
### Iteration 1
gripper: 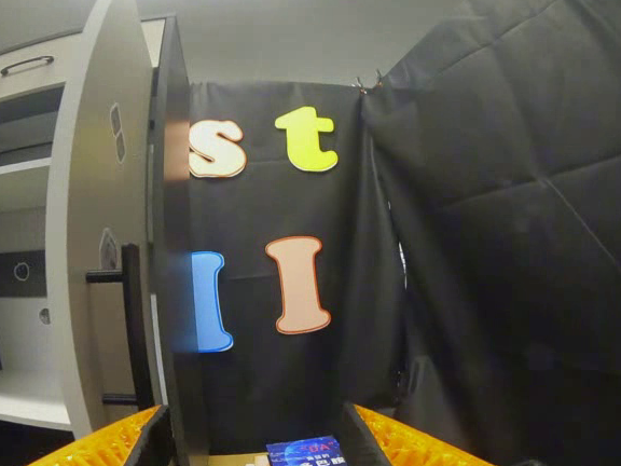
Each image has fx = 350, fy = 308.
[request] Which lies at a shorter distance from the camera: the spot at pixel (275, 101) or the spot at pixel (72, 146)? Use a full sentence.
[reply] When the spot at pixel (275, 101) and the spot at pixel (72, 146) are compared by distance to the camera, the closer is the spot at pixel (72, 146).
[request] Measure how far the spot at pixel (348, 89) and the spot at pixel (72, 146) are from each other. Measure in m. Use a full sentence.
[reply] The spot at pixel (72, 146) lies at a distance from the spot at pixel (348, 89) of about 1.200 metres.
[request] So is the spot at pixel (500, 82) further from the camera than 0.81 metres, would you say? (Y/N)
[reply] N
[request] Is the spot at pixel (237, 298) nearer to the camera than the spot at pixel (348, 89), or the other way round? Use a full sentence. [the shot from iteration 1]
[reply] Checking the spot at pixel (348, 89) against the spot at pixel (237, 298), the one with less depth is the spot at pixel (237, 298).

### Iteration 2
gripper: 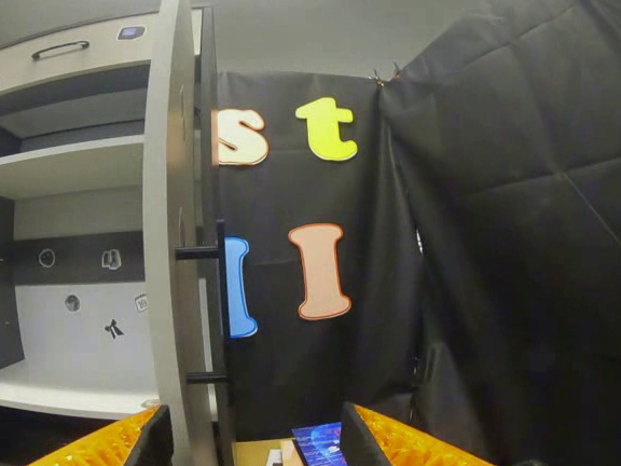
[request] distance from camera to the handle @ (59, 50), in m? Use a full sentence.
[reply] The handle @ (59, 50) is at a depth of 0.371 metres.
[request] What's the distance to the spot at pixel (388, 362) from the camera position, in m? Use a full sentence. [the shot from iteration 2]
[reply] Looking through the camera, the spot at pixel (388, 362) is about 0.993 metres away.
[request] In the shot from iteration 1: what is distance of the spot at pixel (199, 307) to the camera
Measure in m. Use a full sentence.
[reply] Seen from the camera, the spot at pixel (199, 307) lies at a depth of 0.838 metres.
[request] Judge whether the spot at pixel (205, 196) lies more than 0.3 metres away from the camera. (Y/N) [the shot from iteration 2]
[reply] Y
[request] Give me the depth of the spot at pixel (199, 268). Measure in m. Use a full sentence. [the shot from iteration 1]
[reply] Looking through the camera, the spot at pixel (199, 268) is about 0.866 metres away.
